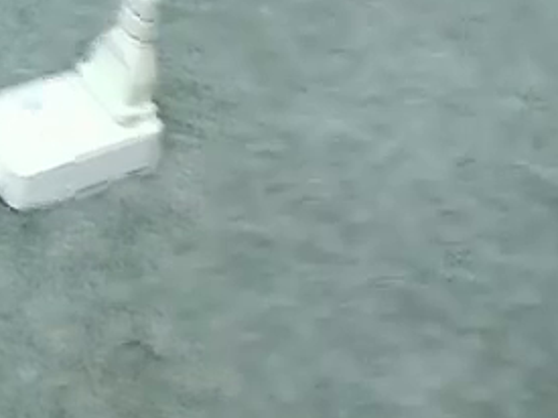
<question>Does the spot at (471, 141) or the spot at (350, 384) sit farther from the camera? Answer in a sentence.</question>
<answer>The spot at (471, 141) is further away.</answer>
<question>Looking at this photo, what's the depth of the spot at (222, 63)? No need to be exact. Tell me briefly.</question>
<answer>Somewhere near 342 mm.</answer>
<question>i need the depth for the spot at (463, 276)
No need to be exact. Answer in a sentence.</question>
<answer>I'd estimate 300 mm.</answer>
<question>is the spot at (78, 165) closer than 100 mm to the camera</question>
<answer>No.</answer>
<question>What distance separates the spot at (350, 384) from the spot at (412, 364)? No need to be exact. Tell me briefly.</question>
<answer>Approximately 23 mm.</answer>
